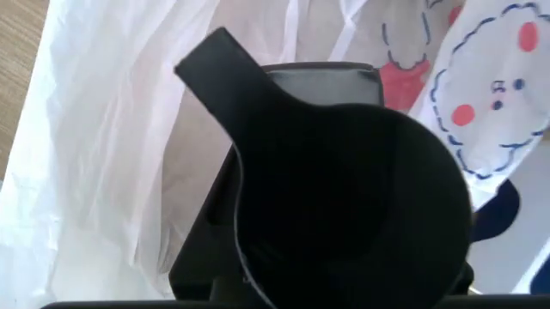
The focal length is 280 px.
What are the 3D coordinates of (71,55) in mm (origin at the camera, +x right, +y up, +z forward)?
(-77, 38, 106)

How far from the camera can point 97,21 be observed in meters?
0.110

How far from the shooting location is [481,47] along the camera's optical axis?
0.419ft

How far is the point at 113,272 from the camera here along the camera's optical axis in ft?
0.546

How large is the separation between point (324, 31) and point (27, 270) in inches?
8.53

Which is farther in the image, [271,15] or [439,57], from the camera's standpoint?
[271,15]

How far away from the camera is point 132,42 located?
128 millimetres

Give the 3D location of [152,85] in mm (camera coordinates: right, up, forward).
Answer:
(-74, 42, 171)

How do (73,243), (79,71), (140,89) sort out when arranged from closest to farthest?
(79,71), (73,243), (140,89)

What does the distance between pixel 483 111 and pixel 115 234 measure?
0.206 metres

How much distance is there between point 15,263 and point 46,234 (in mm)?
14

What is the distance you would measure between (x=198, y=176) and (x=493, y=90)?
0.181 m

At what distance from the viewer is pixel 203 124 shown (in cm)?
20.7

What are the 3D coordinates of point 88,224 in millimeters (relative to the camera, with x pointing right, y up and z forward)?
(-94, -36, 142)

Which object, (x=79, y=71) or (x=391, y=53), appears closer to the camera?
(x=79, y=71)

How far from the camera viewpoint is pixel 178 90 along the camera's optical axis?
0.618ft

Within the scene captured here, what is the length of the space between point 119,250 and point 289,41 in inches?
7.02

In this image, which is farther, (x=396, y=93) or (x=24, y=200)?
(x=396, y=93)

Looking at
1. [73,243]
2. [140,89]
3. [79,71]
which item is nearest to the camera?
[79,71]

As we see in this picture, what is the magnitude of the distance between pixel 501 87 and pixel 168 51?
0.174 m

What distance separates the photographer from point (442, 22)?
0.630 ft

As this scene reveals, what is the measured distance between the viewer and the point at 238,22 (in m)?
0.196

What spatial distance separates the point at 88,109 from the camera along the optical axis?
0.118 m
